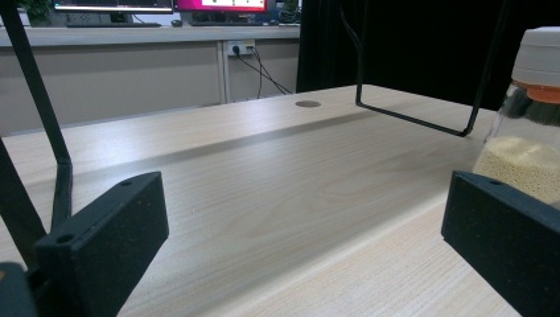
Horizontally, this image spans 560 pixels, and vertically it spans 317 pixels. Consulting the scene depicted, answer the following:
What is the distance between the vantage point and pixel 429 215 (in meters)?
0.25

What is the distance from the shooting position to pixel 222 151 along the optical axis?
369 mm

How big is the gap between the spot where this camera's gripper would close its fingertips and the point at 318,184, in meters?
0.18

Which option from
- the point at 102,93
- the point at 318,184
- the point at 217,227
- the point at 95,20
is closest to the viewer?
the point at 217,227

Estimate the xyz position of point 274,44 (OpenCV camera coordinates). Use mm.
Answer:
(-38, -710, 1777)

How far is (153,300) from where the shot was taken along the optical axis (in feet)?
0.55

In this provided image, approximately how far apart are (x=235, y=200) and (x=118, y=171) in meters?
0.15

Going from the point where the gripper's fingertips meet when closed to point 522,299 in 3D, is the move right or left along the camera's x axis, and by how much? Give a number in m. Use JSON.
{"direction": "right", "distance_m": 0.048}

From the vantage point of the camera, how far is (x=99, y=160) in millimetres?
352

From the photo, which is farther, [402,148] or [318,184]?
[402,148]

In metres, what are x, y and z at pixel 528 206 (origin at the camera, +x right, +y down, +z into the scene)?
(0.059, 0.011, 0.068)

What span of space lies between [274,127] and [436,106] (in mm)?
366

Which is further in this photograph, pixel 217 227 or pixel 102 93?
pixel 102 93

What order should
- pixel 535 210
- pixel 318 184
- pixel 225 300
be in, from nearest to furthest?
pixel 535 210, pixel 225 300, pixel 318 184

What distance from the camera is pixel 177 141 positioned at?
40.1cm

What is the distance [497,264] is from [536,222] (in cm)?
1.7

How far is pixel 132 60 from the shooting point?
4.689 ft

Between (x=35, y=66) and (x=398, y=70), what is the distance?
46.32 inches

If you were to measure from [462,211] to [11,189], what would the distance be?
210 mm

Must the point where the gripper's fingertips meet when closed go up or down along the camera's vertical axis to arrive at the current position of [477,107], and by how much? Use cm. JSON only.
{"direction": "up", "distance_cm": 7.6}

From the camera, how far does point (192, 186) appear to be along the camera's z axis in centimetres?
28.6

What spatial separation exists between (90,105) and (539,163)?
65.86 inches

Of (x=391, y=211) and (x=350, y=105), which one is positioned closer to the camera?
(x=391, y=211)

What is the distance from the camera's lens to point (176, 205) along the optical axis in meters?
0.26

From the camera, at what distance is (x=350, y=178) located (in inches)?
12.03

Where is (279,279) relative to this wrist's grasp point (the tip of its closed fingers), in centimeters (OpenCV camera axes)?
(-1.0, 7.0, 7.1)

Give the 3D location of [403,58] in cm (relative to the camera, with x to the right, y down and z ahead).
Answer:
(49.5, -40.1, 114.6)
